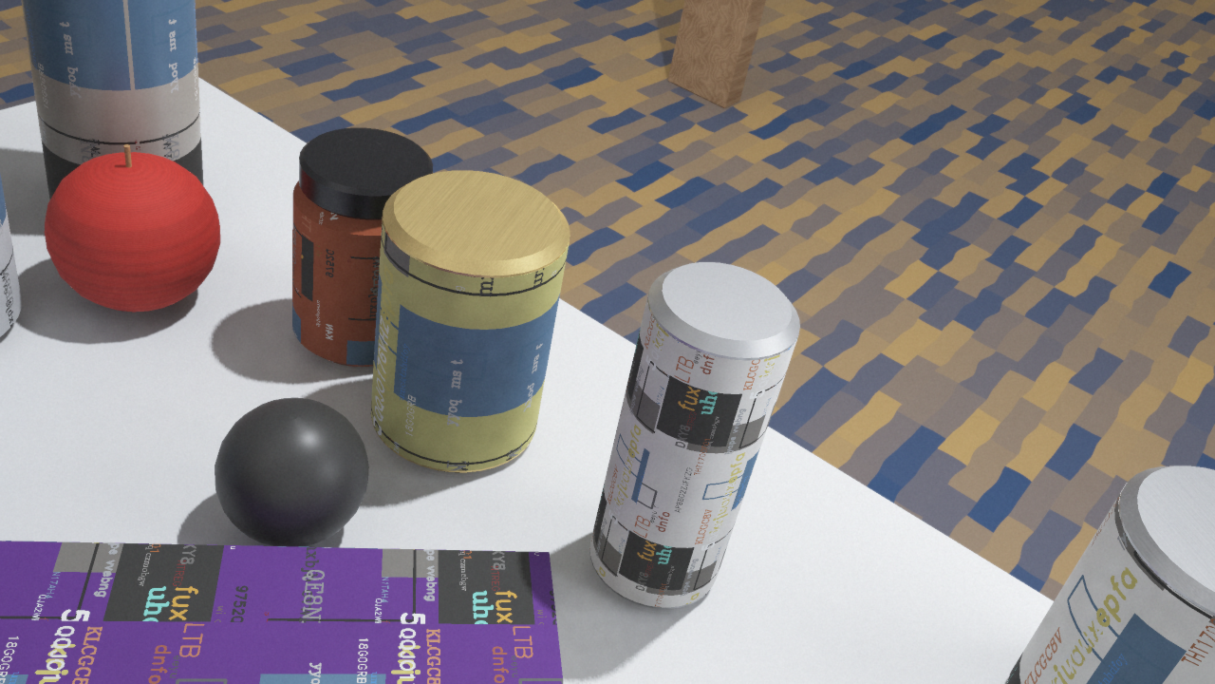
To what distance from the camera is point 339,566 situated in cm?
41.4

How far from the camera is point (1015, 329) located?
2.011 metres

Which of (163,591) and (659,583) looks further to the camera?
(659,583)

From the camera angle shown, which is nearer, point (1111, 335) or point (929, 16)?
point (1111, 335)

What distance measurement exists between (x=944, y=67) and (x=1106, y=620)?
275.4 cm

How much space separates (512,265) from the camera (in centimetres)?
43.3

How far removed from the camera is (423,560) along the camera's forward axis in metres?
0.423

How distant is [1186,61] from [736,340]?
3421 mm

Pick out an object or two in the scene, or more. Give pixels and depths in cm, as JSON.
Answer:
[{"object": "jar", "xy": [345, 236], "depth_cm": 48.8}, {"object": "ball", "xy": [291, 472], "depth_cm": 41.3}]

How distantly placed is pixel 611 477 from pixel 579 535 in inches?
2.16

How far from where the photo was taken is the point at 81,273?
19.89 inches

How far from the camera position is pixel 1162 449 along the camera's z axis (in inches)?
71.09

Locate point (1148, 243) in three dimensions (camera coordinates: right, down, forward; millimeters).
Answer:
(1100, -200, 2353)

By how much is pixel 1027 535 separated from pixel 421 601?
1364 millimetres

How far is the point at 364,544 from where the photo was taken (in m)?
0.455

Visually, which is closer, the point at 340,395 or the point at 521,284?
the point at 521,284

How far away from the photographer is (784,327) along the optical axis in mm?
386

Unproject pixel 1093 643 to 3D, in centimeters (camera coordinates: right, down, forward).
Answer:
(16.4, 10.2, 39.1)
